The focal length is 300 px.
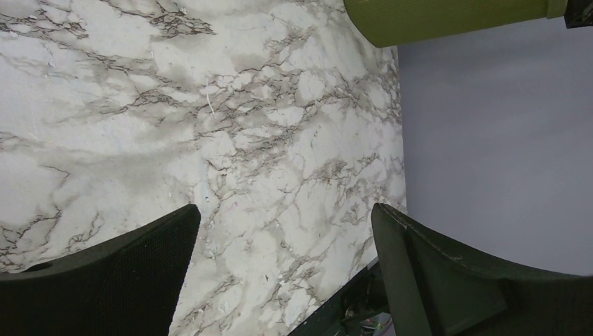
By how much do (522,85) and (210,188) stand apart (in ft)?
2.220

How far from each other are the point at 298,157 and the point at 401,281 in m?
0.323

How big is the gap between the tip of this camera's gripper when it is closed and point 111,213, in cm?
16.6

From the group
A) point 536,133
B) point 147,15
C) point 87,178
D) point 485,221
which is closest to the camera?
point 87,178

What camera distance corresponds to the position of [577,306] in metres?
0.046

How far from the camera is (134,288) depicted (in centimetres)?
9.0

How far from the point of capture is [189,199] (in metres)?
0.290

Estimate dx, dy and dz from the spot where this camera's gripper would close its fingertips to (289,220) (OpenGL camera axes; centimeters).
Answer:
(-0.5, -4.7, -26.1)

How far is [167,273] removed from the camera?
113mm

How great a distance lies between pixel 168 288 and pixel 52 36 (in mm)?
206

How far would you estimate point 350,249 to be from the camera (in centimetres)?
54.4

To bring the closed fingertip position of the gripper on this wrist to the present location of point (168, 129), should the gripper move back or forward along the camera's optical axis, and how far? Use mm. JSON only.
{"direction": "forward", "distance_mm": 125}

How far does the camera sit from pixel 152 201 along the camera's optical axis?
10.33 inches

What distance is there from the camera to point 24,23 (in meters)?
0.197

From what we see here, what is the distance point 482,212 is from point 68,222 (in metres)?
0.789

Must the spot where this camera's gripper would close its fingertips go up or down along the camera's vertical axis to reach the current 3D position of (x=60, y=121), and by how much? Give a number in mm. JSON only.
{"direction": "up", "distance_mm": 54}

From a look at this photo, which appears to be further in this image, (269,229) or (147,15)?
(269,229)

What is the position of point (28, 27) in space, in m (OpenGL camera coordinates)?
(-0.178, 0.095, -0.198)

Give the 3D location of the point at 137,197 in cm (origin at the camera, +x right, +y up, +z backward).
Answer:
(-13.6, -2.1, -25.2)

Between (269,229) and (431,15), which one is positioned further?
(431,15)

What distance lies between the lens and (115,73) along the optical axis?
0.239m

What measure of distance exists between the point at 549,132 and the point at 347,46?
0.460 metres

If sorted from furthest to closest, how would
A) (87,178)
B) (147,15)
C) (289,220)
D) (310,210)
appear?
1. (310,210)
2. (289,220)
3. (147,15)
4. (87,178)

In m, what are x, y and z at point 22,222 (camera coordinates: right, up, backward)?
(-0.180, -0.033, -0.195)

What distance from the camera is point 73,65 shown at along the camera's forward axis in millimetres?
217

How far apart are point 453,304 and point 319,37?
462 mm

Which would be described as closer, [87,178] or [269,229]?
[87,178]
